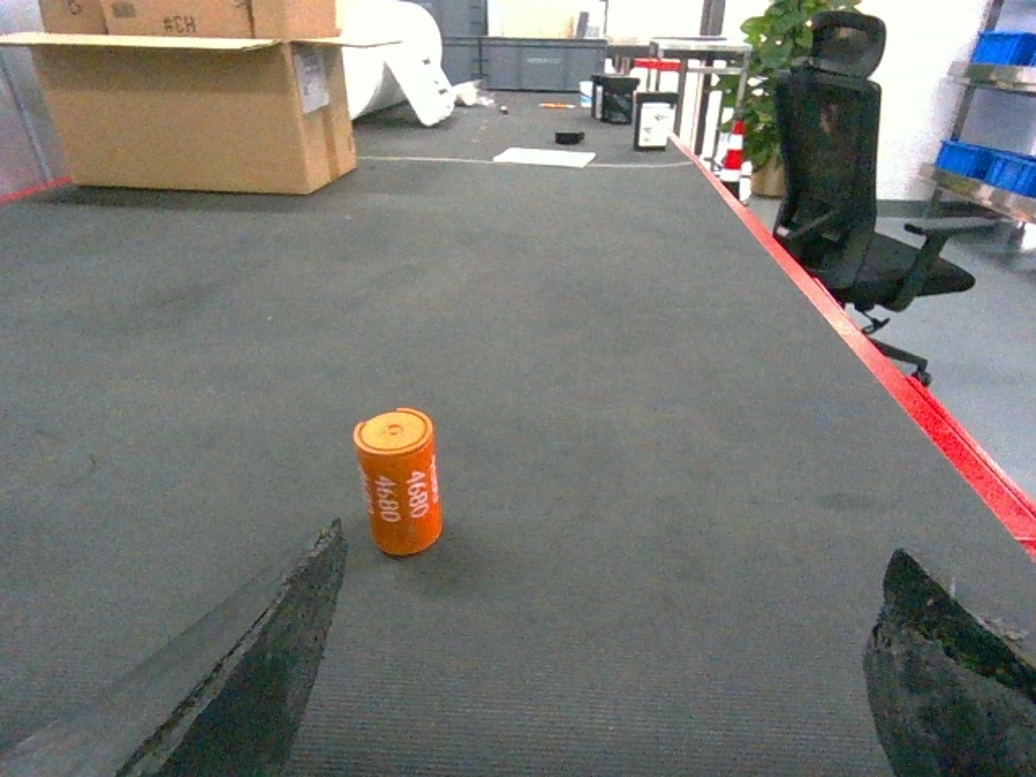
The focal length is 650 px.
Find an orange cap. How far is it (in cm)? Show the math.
Location: (397, 481)
Opposite edges: (389, 411), (416, 553)
Size in the image = sqrt((416 - 389)^2 + (553 - 411)^2) = 145 px
True size ≈ 8.9 cm
Depth = focal length * true size / size in the image = 650 * 8.9 / 145 = 39.9 cm
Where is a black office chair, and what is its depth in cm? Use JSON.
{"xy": [852, 178], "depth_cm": 176.8}
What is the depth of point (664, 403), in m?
0.567
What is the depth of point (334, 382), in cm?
58.7
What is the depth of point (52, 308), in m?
0.728
